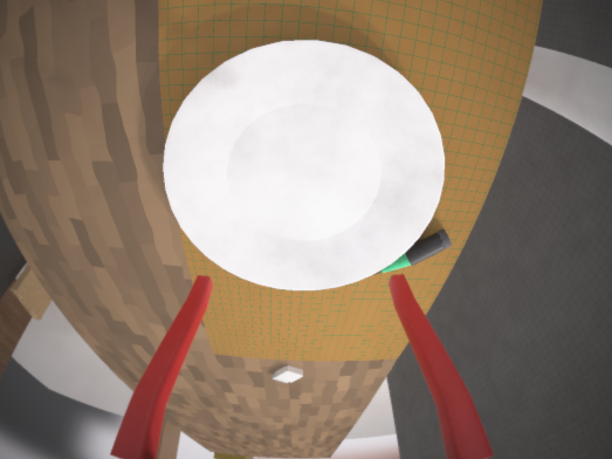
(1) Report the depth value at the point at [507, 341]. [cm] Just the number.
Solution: 58.2
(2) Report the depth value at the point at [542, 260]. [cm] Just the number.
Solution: 48.9
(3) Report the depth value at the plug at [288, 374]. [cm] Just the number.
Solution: 44.1
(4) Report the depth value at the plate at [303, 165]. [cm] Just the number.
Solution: 22.9
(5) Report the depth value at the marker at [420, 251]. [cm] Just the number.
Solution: 27.2
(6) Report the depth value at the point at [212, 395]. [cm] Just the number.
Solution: 55.2
